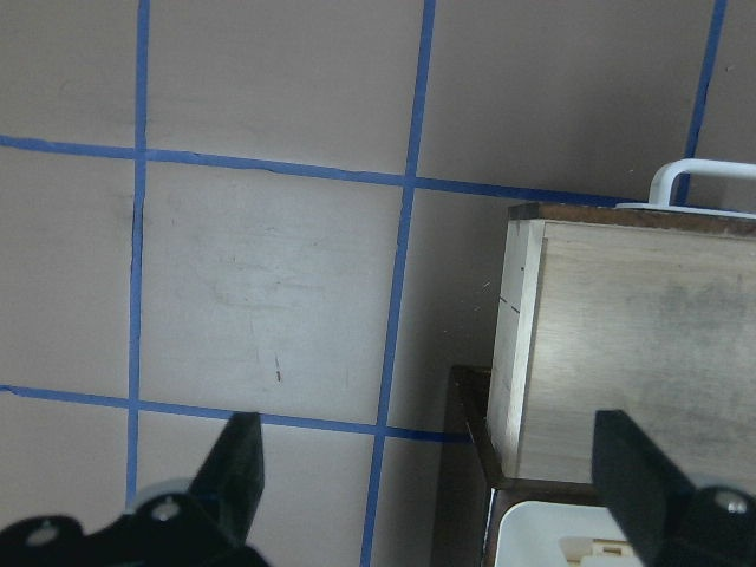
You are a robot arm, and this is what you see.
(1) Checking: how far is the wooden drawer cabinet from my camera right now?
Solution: about 14.9 inches
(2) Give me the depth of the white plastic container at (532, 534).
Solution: about 11.4 inches
